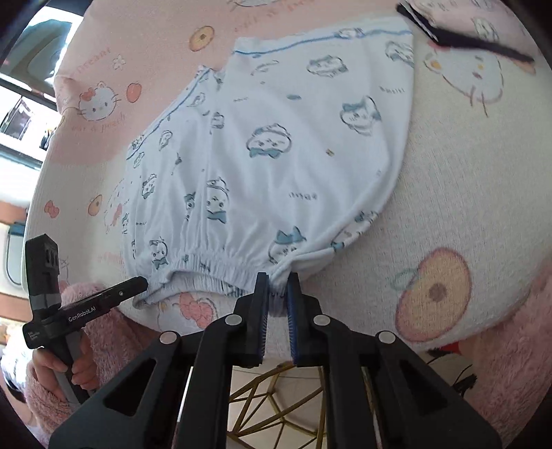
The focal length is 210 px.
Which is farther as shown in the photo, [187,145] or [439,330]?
[187,145]

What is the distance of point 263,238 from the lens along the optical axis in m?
0.157

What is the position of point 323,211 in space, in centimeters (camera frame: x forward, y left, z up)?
(14.4, -3.3, 1.0)

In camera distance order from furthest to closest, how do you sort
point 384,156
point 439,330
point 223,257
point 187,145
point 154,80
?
1. point 154,80
2. point 187,145
3. point 223,257
4. point 384,156
5. point 439,330

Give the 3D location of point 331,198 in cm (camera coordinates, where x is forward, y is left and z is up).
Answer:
(14.4, -3.9, 1.9)

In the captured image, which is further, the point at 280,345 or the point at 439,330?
the point at 280,345

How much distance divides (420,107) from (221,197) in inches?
7.59

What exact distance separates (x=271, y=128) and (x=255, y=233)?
0.102m

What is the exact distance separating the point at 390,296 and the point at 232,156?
179 millimetres

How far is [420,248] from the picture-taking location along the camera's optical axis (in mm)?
114

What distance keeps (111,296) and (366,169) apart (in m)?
0.273

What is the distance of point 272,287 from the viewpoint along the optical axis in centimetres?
12.0

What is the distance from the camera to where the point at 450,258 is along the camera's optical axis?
3.98 inches

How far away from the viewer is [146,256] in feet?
0.763

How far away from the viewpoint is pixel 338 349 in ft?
0.208

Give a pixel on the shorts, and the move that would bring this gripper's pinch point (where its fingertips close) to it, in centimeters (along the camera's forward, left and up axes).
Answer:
(276,155), offset (4.6, 0.0, 9.6)

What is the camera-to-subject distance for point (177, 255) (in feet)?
0.646

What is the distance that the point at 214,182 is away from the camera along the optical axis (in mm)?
193
